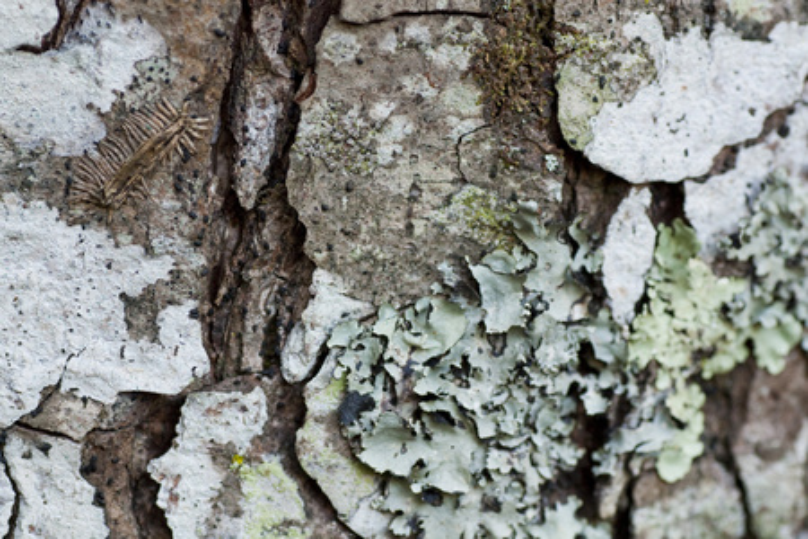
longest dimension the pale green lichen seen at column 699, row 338 Around 5.4 cm, longest side.
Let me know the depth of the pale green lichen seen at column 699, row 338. Estimated at 20.4 cm.
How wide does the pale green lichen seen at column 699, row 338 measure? I'd estimate 2.9 cm.
